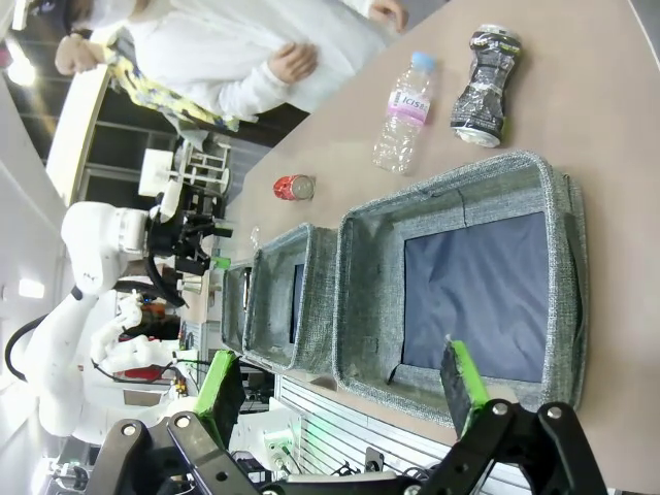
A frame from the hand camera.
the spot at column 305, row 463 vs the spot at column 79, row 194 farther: The spot at column 79, row 194.
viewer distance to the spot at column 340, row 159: 676 millimetres.
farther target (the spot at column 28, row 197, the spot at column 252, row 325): The spot at column 28, row 197.
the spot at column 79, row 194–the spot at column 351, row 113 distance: 5688 millimetres.
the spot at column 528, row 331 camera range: 313 millimetres.
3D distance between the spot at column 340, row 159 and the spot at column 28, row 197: 3899 millimetres.
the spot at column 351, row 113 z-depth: 661 millimetres.
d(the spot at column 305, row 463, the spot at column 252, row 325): 482 millimetres.
